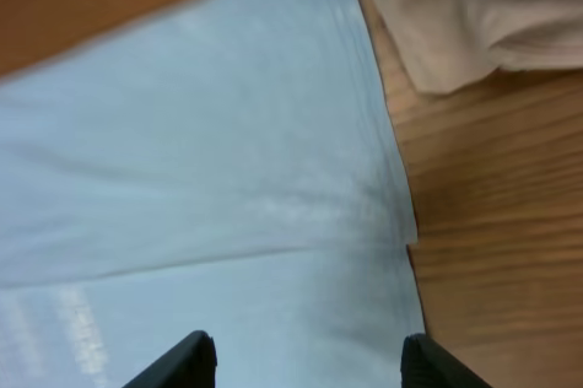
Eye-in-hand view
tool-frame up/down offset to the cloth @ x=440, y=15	7.6 centimeters up
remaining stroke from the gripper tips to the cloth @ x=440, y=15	11.2 centimeters
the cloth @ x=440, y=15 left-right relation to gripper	right
